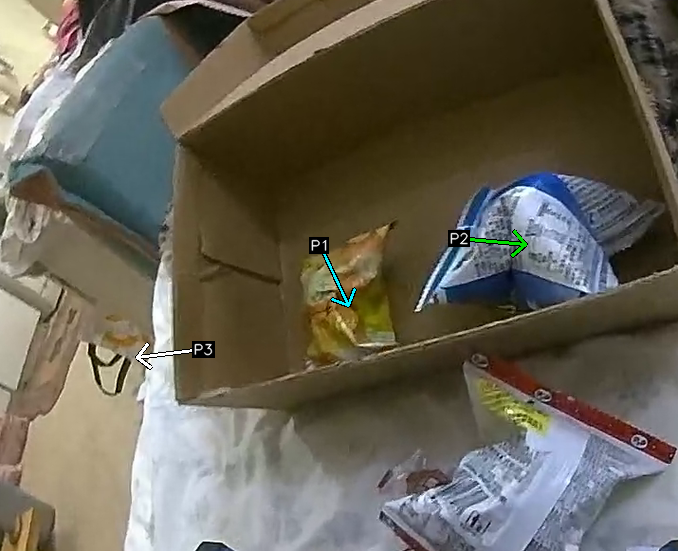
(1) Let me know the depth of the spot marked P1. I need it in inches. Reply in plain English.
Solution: 13.6 inches.
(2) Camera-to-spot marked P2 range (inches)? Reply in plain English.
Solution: I'd estimate 10.3 inches.
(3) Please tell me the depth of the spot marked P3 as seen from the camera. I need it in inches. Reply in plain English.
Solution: Approximately 59.4 inches.
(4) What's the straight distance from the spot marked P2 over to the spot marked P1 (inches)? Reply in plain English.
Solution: I get 4.7 inches.
